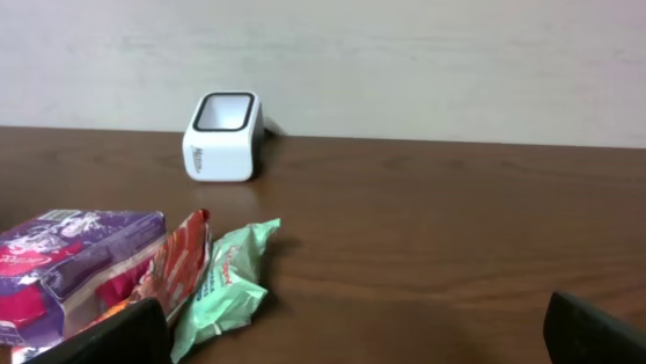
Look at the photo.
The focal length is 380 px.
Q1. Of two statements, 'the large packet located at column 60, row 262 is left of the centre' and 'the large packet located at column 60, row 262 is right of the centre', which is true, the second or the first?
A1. The first.

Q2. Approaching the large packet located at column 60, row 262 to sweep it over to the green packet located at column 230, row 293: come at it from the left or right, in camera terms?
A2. Left.

